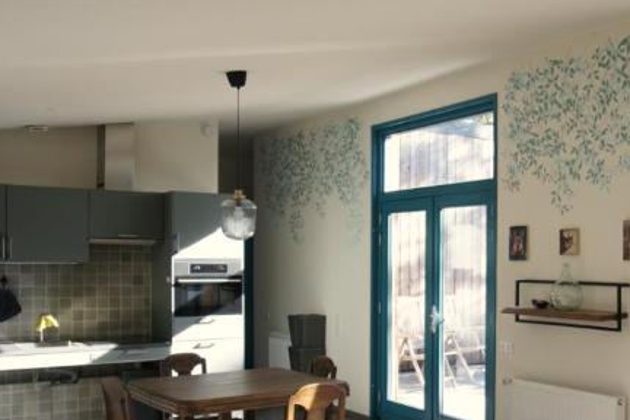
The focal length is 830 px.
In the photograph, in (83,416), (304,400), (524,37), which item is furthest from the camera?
(83,416)

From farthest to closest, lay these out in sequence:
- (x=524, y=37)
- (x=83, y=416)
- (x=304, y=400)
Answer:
(x=83, y=416)
(x=524, y=37)
(x=304, y=400)

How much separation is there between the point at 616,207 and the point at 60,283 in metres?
4.86

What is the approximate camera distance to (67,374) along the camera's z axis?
7070 mm

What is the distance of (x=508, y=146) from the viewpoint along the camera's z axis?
5695 millimetres

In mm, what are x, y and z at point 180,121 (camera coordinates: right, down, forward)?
(-1181, -789, 8004)

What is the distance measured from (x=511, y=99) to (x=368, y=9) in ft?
5.66

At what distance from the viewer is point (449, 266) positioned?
6.43 m

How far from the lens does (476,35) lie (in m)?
5.05

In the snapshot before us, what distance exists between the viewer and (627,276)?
462cm

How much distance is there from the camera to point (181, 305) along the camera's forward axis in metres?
7.36

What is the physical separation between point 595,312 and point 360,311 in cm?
303

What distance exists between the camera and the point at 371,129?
7362 millimetres

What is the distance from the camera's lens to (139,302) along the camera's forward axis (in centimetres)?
784

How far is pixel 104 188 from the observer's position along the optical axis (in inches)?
307

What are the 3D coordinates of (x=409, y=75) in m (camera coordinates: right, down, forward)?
(0.72, -1.00, 6.25)

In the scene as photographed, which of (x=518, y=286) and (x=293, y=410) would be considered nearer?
(x=293, y=410)

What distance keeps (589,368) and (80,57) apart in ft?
11.5

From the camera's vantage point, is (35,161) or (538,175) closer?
(538,175)

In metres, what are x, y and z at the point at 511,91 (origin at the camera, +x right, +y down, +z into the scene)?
(1.36, -0.83, 5.68)

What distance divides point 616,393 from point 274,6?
113 inches

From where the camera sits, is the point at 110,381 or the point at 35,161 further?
the point at 35,161

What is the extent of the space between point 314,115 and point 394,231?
1734 mm
